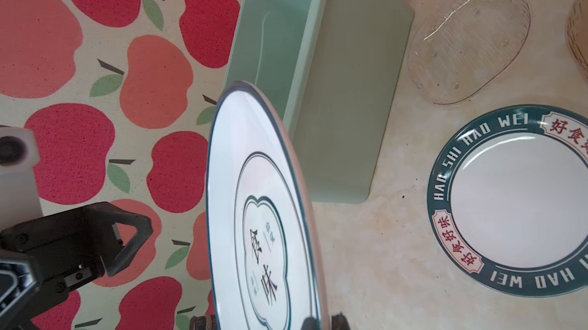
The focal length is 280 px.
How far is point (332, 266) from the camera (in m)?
0.490
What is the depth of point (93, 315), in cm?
61.5
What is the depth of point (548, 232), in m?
0.274
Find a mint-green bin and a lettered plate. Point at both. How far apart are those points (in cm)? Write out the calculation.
Mint-green bin: at (326, 17), depth ≈ 32.5 cm
Lettered plate: at (534, 194), depth ≈ 28.7 cm
Difference in the image plane ≈ 28.3 cm
Depth difference = 32.5 - 28.7 = 3.8 cm
Distance = sqrt(difference in the image plane^2 + depth difference^2) = sqrt(28.3^2 + 3.8^2) = 28.6 cm
